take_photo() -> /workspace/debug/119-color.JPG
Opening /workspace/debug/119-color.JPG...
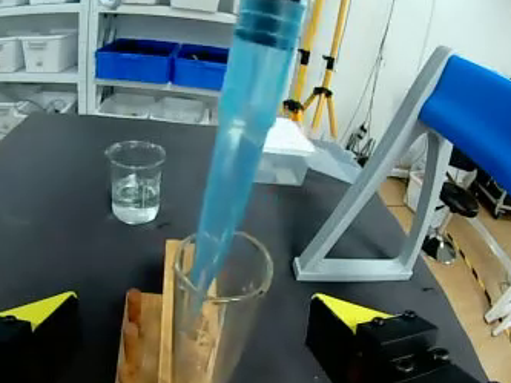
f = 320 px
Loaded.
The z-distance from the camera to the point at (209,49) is 2.00 metres.
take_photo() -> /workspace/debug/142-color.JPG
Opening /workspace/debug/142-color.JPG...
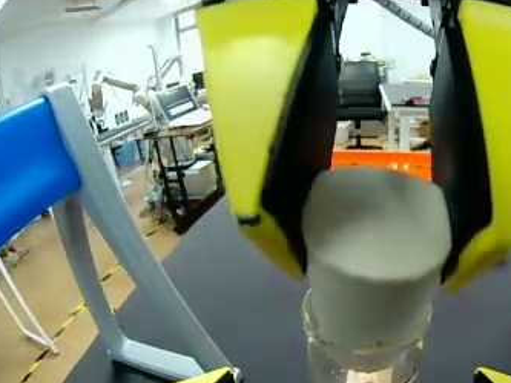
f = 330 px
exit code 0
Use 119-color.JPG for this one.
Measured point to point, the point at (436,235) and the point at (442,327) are 1.84 metres apart.
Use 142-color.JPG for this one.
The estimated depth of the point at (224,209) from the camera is 0.61 metres.
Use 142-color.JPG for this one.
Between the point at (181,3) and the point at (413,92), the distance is 4.88 metres.
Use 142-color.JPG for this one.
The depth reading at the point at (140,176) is 4.07 metres.
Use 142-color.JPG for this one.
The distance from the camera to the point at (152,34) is 5.60 metres.
